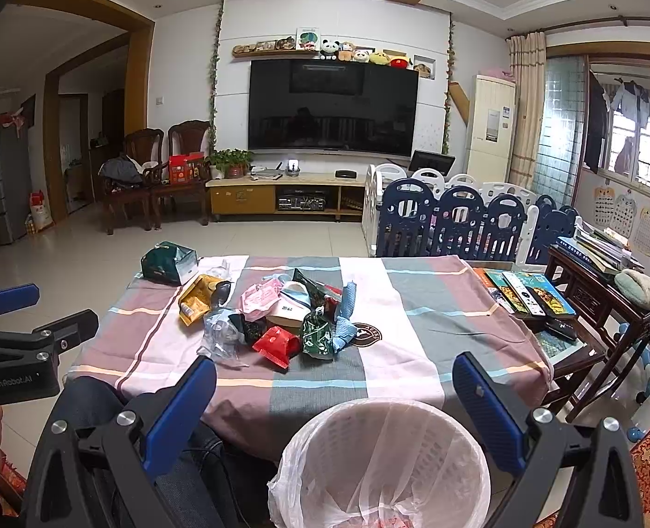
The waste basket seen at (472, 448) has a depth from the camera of 11.9 inches.
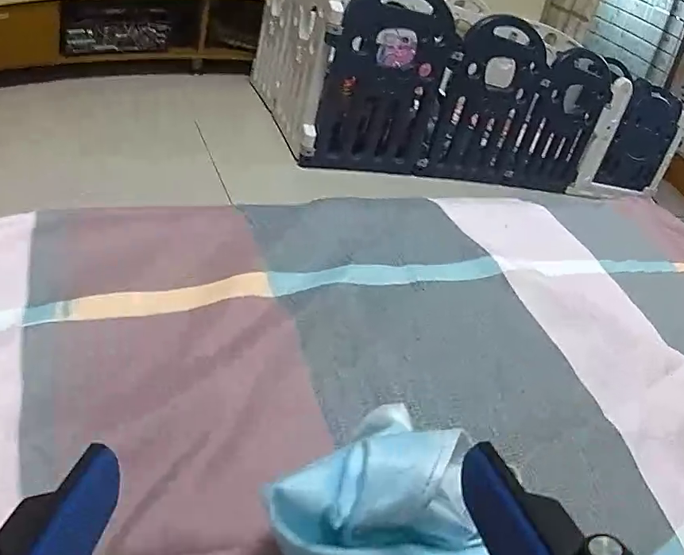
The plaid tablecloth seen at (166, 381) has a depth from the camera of 6.9 inches.
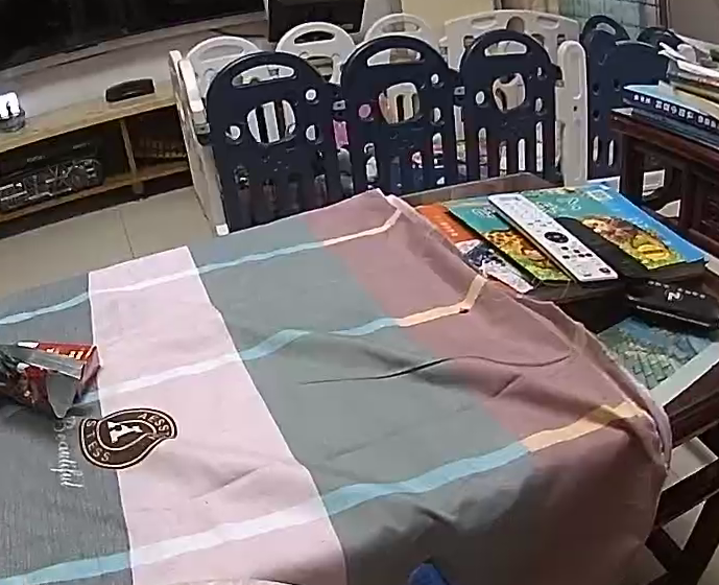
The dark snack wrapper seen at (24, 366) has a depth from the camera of 18.5 inches.
